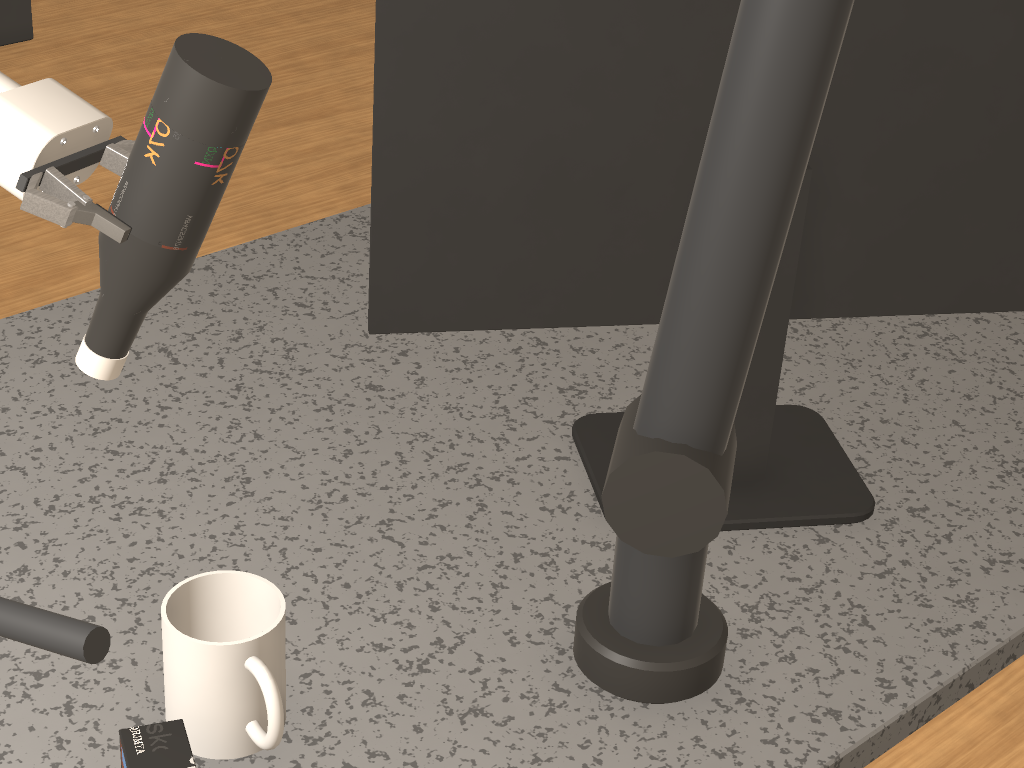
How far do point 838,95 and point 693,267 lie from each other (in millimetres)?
304

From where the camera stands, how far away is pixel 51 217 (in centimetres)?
107.4

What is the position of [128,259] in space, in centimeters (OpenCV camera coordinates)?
(-23.1, -7.5, 109.9)

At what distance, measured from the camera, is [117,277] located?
1.112 m

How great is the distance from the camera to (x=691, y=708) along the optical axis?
1228 mm

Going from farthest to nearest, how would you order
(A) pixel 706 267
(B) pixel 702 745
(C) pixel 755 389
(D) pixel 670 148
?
1. (C) pixel 755 389
2. (D) pixel 670 148
3. (B) pixel 702 745
4. (A) pixel 706 267

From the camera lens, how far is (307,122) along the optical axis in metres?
3.839

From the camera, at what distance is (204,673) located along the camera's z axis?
112.2 cm

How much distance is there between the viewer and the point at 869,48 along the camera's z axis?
51.76 inches

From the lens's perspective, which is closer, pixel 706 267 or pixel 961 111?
pixel 706 267

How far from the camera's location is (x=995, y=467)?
4.983 feet

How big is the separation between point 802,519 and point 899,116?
1.041ft

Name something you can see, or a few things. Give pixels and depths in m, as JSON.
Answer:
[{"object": "monitor", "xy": [599, 170], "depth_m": 1.324}]

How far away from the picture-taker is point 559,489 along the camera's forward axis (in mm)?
1450

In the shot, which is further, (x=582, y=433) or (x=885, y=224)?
(x=582, y=433)

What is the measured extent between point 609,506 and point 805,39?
32.6 centimetres

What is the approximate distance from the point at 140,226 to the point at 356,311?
606mm

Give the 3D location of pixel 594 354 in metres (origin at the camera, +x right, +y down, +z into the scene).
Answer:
(0.074, -0.027, 1.644)
